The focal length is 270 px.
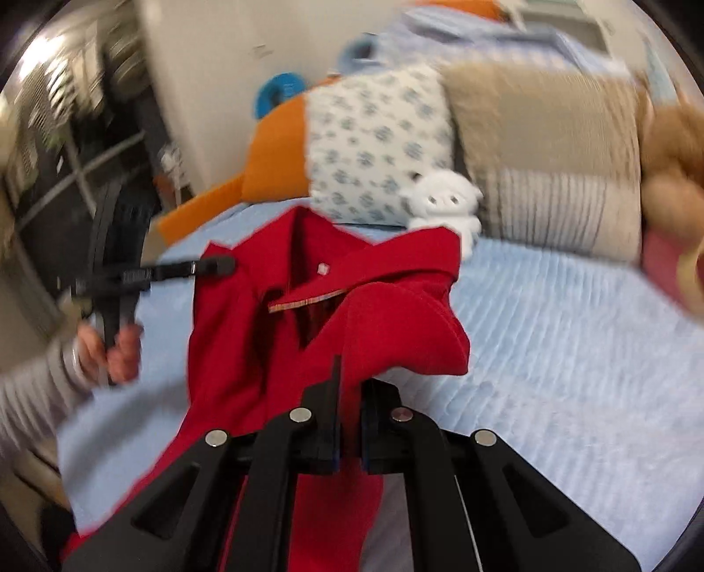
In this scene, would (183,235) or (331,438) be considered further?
(183,235)

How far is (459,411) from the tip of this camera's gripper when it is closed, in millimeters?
166

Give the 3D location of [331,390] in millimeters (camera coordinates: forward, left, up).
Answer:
(90, 7, -35)

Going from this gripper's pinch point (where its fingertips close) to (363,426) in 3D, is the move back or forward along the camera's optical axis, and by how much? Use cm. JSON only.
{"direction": "back", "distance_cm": 5.3}

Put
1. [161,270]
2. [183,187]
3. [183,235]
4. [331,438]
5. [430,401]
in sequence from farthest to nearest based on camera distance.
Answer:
1. [183,187]
2. [183,235]
3. [430,401]
4. [161,270]
5. [331,438]

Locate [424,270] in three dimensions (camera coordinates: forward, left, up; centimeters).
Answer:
(13.2, -3.7, 1.1)

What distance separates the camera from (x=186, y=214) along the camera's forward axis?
0.909 m

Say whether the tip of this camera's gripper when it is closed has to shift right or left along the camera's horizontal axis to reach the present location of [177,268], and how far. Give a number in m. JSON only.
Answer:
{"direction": "left", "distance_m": 0.145}

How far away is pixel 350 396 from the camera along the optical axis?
0.090 m

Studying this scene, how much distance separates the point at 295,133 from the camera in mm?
764

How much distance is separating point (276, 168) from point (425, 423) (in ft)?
3.206

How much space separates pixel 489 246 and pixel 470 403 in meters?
0.314

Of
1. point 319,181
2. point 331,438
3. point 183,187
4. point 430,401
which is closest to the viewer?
point 331,438

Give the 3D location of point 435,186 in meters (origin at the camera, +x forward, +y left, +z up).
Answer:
(0.432, -0.150, 0.187)

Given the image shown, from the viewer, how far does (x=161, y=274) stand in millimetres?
183

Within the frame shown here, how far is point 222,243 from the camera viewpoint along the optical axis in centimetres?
78.8

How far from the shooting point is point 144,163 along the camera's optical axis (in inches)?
70.96

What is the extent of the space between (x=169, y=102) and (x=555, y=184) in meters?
1.672

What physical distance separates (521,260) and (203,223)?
109.8 cm

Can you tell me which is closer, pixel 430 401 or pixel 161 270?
pixel 161 270

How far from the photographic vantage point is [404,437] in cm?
7.1

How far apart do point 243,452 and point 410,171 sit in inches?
20.48

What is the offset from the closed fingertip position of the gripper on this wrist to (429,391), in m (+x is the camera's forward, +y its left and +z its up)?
(0.127, -0.081, -0.067)

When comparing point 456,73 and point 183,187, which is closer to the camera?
point 456,73

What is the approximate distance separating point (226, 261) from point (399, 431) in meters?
0.201

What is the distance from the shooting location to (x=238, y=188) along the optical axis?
105.1 centimetres

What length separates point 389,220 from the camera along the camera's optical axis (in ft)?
1.865
